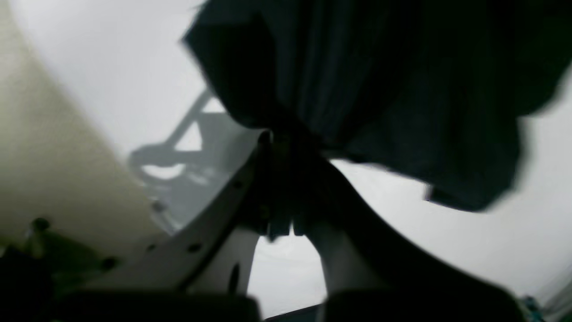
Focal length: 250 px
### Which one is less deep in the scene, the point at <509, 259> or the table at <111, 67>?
When the point at <509, 259> and the table at <111, 67> are compared by distance to the camera, the closer is the table at <111, 67>.

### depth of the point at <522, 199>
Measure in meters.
The distance from the camera to the point at <522, 199> is 0.304 meters.

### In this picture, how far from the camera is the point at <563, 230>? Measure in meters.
Looking through the camera, the point at <563, 230> is about 0.359 meters away.

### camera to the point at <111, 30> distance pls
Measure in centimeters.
The point at <111, 30> has a depth from the camera of 15.2 centimeters.

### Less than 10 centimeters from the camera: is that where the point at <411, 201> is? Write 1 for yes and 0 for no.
0

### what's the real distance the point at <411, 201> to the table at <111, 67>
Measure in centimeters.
Measured point to point, the point at <411, 201> and the table at <111, 67> are 31.4 centimeters apart.

